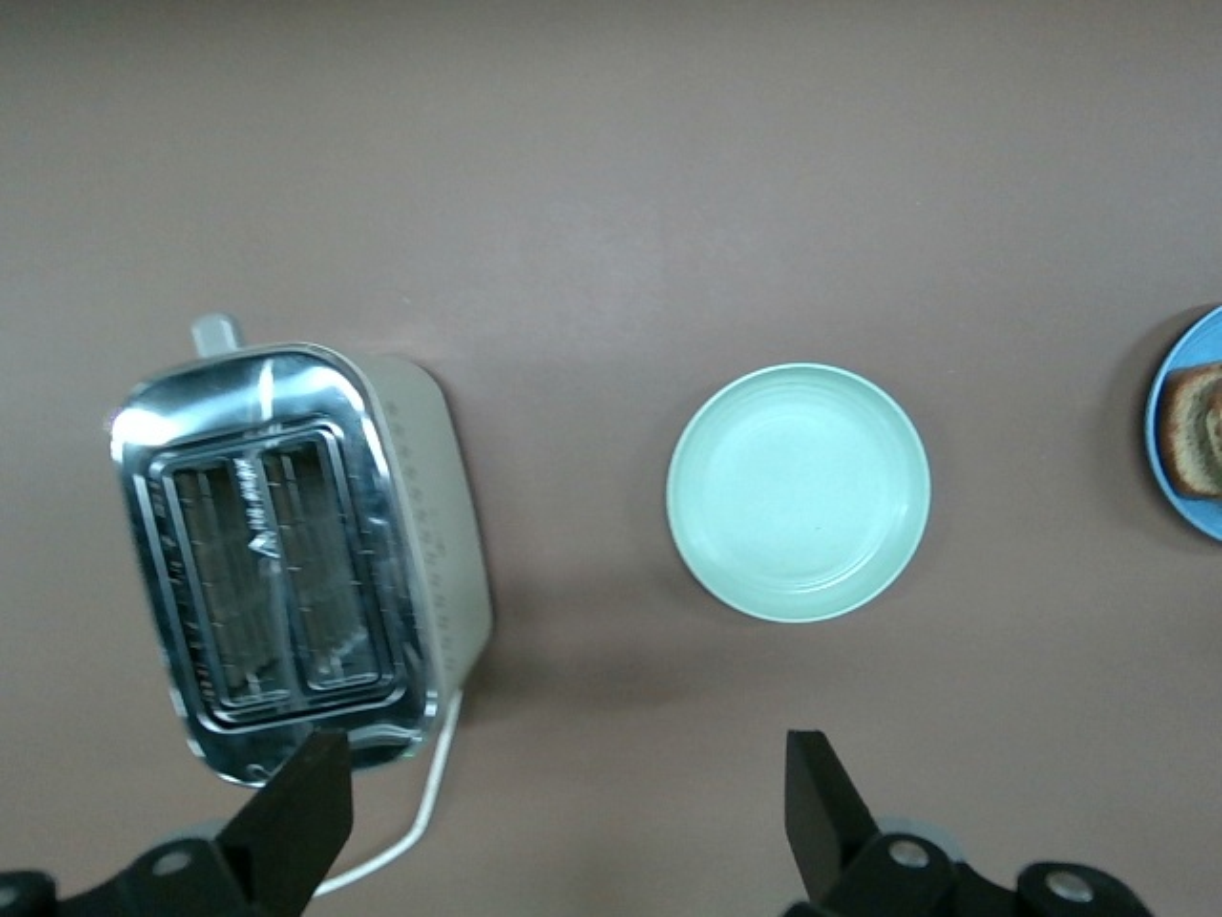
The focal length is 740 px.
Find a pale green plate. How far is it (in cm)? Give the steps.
Position in the image: (799, 469)
Endpoints: (667, 492), (928, 492)
Size in pixels = 928 - 667 = 261 px
Physical size ≈ 20.0 cm
Distance from the camera = focal length * physical size / size in pixels = 740 * 20.0 / 261 = 56.7 cm
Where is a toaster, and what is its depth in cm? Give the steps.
Position in the image: (294, 478)
Endpoints: (260, 348), (363, 767)
Size in pixels = sqrt((363 - 260)^2 + (767 - 348)^2) = 431 px
Physical size ≈ 24.2 cm
Distance from the camera = focal length * physical size / size in pixels = 740 * 24.2 / 431 = 41.5 cm
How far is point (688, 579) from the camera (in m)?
0.593
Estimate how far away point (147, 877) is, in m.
0.101
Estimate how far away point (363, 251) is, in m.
0.571
